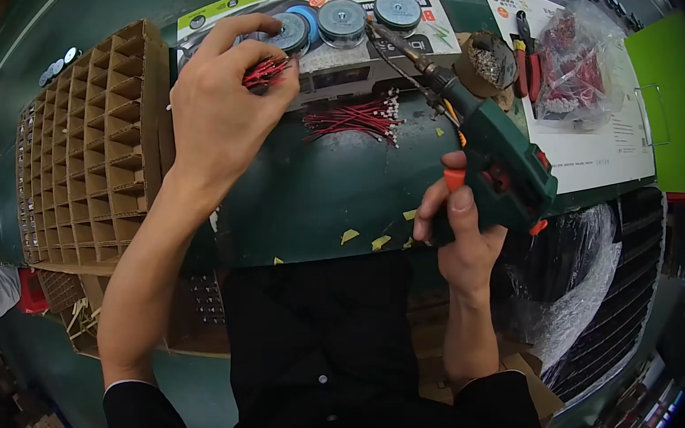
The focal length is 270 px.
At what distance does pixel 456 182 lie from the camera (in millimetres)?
211

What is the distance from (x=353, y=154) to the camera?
332mm

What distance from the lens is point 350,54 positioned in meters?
0.217

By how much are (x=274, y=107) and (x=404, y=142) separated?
0.192m

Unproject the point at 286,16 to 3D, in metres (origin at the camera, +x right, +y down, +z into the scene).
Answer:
(-0.044, -0.173, 0.189)

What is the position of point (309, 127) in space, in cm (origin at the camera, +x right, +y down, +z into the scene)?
(-3.9, -10.7, 32.1)

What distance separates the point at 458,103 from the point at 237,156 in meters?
0.157

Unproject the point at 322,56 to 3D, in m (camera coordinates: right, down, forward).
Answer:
(-0.015, -0.143, 0.217)

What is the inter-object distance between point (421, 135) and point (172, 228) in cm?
29.9

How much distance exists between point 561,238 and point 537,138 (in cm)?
43.1

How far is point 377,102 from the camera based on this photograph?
12.06 inches

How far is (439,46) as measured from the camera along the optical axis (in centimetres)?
21.5

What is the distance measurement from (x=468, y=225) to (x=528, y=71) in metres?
0.331

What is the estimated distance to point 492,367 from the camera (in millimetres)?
312

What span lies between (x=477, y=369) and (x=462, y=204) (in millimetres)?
285

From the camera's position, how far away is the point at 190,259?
1039 millimetres

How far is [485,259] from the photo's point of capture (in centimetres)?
21.2

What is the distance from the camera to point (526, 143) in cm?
14.4
